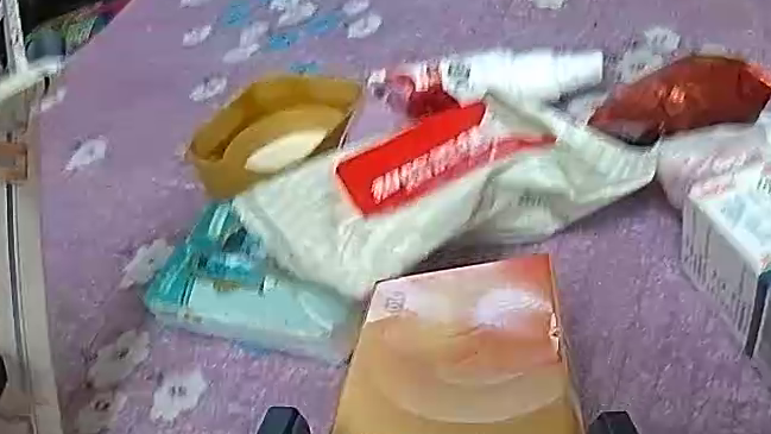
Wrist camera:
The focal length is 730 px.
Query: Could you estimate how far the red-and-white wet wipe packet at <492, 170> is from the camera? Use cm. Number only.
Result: 21.2
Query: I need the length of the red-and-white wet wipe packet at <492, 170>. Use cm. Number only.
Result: 11.3
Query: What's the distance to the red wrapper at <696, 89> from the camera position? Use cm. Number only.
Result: 25.6
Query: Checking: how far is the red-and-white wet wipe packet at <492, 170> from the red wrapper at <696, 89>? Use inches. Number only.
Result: 3.8
